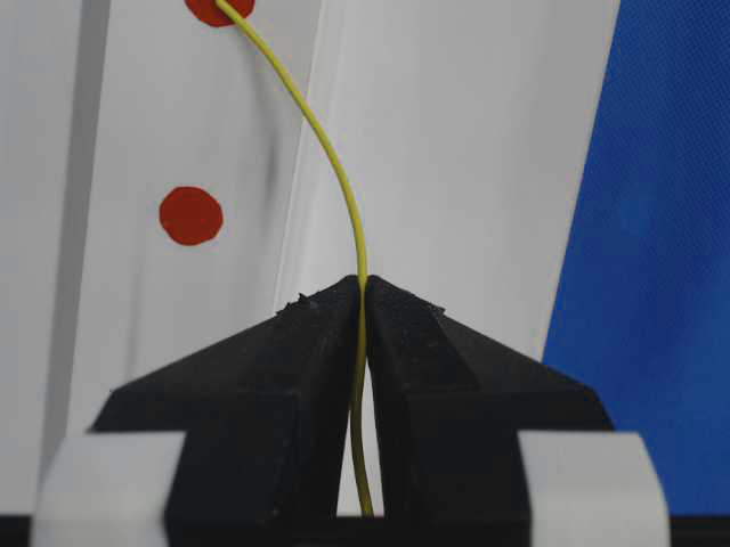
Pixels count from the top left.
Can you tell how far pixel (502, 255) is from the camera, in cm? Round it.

23 centimetres, roughly.

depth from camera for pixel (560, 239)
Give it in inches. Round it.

Estimated at 9 inches.

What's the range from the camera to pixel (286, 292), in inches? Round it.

I'd estimate 9 inches.

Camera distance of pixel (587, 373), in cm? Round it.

Approximately 24 centimetres.

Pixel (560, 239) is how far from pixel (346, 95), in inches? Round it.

approx 3 inches

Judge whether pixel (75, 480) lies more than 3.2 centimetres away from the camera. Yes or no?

Yes.

